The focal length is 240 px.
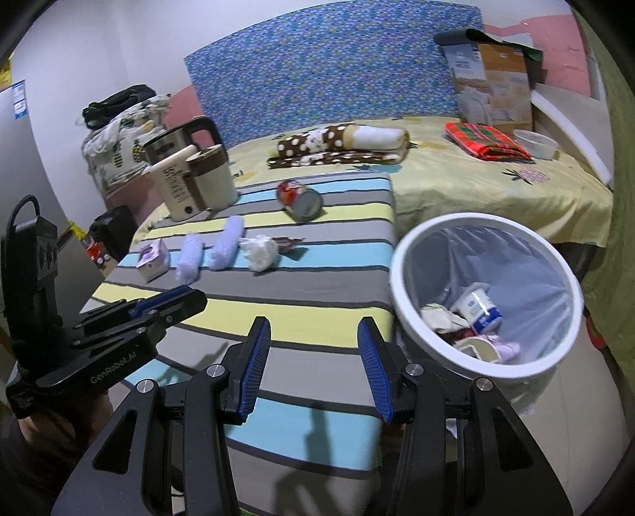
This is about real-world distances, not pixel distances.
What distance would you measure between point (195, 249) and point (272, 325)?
201 mm

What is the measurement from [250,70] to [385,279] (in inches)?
61.88

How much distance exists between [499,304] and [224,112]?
174.9 centimetres

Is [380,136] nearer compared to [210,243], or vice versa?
[210,243]

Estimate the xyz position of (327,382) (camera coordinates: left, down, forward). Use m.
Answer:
(-0.014, 0.095, 0.178)

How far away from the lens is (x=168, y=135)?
0.43 meters

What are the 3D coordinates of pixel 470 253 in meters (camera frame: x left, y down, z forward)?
(-0.239, -0.015, 0.308)

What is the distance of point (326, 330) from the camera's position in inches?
8.60

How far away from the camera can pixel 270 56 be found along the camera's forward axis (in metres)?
1.06

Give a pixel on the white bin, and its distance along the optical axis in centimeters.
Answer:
(485, 296), 28.0 centimeters

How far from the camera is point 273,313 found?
0.25 meters

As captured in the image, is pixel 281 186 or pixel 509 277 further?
pixel 281 186

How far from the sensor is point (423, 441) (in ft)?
0.15

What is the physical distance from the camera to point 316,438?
0.471 ft

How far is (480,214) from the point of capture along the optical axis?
0.28 metres

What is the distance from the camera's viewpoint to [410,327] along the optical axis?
19.2 centimetres

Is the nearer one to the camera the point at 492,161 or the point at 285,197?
the point at 285,197

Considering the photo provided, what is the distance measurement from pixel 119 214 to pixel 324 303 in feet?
4.24
